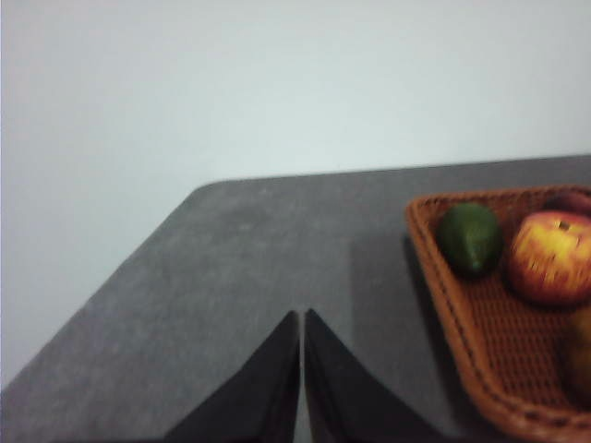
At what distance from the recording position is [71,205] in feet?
2.590

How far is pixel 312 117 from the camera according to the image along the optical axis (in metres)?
0.704

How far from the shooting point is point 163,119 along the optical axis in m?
0.718

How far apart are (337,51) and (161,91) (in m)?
0.297

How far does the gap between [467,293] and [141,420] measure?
0.276 meters

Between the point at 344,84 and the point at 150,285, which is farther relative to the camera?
the point at 344,84

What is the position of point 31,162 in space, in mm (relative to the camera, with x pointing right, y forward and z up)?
(-487, 759, 107)

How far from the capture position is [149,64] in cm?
68.4

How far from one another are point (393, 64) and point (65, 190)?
24.53 inches

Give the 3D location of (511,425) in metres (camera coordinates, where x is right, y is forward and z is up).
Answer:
(0.096, 0.195, -0.094)

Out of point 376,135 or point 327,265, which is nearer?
point 327,265

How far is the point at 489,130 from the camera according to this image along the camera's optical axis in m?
0.703

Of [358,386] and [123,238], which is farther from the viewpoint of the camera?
[123,238]

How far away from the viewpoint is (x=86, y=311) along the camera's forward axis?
16.62 inches

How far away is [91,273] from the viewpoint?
2.777 feet

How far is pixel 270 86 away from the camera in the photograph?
0.687 m

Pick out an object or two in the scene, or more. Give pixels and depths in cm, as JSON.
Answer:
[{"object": "green fruit", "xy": [470, 239], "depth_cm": 36.6}]

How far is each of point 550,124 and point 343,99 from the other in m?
0.345
